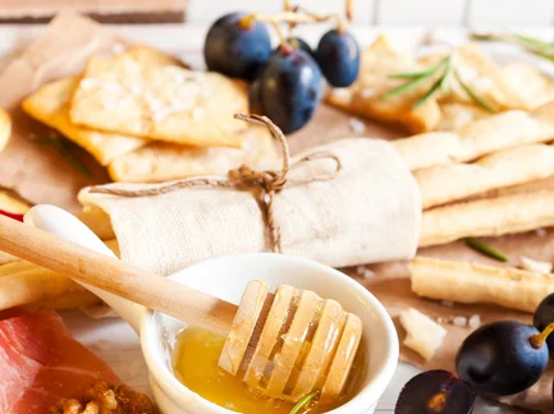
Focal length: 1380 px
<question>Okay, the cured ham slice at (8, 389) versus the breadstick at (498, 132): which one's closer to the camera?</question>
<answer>cured ham slice</answer>
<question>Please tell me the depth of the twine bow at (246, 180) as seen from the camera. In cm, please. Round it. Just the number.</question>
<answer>48</answer>
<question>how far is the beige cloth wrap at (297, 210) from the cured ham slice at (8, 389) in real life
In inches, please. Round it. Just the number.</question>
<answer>5</answer>
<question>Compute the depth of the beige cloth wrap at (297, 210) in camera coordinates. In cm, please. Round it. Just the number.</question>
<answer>47</answer>
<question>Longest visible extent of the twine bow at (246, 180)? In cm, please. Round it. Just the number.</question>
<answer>9</answer>
